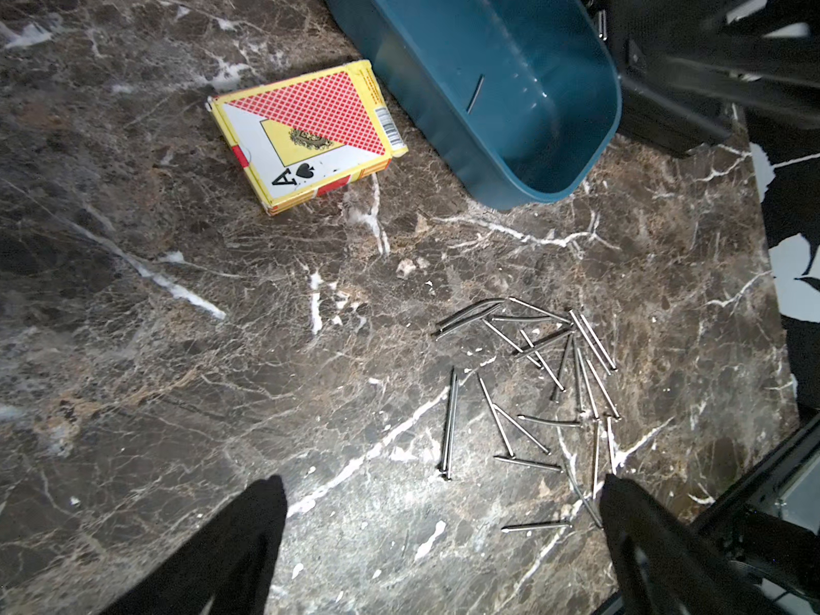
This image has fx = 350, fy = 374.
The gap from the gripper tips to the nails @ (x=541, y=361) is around 23.9 cm.
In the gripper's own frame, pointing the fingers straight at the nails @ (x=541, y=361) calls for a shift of 8.9 cm right and 10.3 cm down.
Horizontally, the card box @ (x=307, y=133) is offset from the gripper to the left.
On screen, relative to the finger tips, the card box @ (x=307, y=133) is higher.
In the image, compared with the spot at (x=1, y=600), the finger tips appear higher.
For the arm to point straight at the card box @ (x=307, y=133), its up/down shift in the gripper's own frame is 7.7 cm up.
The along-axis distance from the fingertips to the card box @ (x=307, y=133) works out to 18.2 cm.
